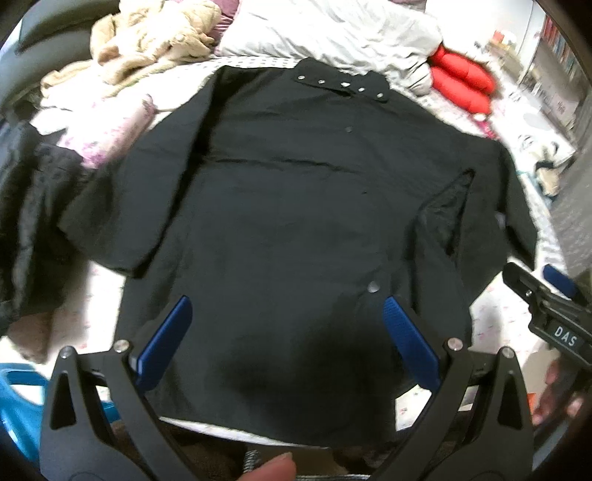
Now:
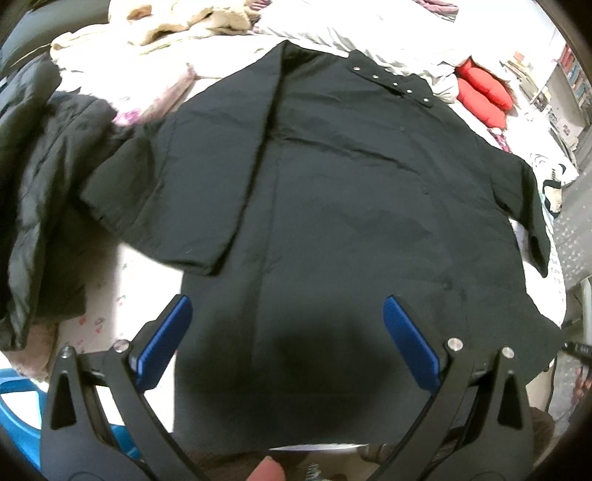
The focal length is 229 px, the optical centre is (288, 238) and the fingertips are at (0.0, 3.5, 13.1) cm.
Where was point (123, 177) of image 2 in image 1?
[84, 210]
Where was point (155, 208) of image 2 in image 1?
[110, 230]
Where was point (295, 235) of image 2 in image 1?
[204, 245]
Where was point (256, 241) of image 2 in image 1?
[173, 252]
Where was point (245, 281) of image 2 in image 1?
[157, 283]
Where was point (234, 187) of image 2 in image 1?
[160, 210]
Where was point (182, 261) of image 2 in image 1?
[117, 267]
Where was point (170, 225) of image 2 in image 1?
[116, 242]
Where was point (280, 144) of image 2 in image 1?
[210, 166]
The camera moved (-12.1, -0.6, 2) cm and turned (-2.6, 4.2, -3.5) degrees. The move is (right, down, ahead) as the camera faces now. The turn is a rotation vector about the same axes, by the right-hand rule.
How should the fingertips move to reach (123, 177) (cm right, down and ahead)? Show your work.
Same point in image 1: (84, 210)
Lens distortion: too large to triangulate
Estimated depth ≈ 16.8 cm
Right of the camera ≈ -15.6 cm
Down from the camera ≈ -5.8 cm
Offset = (right, down, depth) - fingertips = (-15.6, -5.8, 16.8) - (0.0, 3.5, 13.1) = (-15.6, -9.3, 3.7) cm
Between the fingers? no
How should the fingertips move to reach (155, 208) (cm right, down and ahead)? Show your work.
Same point in image 1: (110, 230)
Lens distortion: too large to triangulate
Estimated depth ≈ 19.3 cm
Right of the camera ≈ -12.9 cm
Down from the camera ≈ -2.8 cm
Offset = (right, down, depth) - fingertips = (-12.9, -2.8, 19.3) - (0.0, 3.5, 13.1) = (-12.9, -6.3, 6.2) cm
Between the fingers? no
